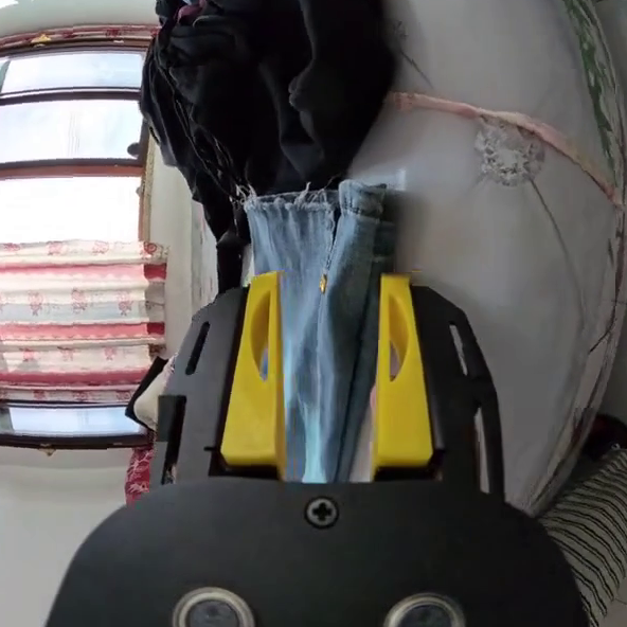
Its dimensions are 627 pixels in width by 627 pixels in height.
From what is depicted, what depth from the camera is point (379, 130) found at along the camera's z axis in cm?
17.7

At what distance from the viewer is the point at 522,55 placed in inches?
3.67

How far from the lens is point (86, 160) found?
1.697m

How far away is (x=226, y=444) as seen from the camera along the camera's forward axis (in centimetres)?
6.6

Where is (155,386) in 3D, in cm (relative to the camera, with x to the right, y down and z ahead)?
(-58.9, 28.0, 101.5)

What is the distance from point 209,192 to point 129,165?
201.6 cm

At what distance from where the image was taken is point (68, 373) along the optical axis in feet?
5.775

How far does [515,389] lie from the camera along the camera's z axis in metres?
0.131

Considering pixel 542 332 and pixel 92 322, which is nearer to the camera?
pixel 542 332

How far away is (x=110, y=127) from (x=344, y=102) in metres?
2.560

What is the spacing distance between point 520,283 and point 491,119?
0.085m

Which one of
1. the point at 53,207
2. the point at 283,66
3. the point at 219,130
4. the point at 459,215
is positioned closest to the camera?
the point at 459,215

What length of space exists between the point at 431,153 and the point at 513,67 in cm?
6.9

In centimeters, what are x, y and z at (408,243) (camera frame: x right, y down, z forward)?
(5.7, -4.2, 17.0)

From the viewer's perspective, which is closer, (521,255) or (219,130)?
(521,255)

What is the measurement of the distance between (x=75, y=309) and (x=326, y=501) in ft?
7.913

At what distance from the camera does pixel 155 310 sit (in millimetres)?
1986

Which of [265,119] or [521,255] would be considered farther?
[265,119]

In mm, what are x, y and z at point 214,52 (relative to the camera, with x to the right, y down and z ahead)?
(-117, -299, 251)

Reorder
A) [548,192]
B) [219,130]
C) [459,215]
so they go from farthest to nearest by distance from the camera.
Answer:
[219,130] > [459,215] > [548,192]

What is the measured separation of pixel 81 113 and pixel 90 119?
0.326ft

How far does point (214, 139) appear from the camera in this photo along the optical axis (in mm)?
290

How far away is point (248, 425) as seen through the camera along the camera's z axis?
7.0 cm
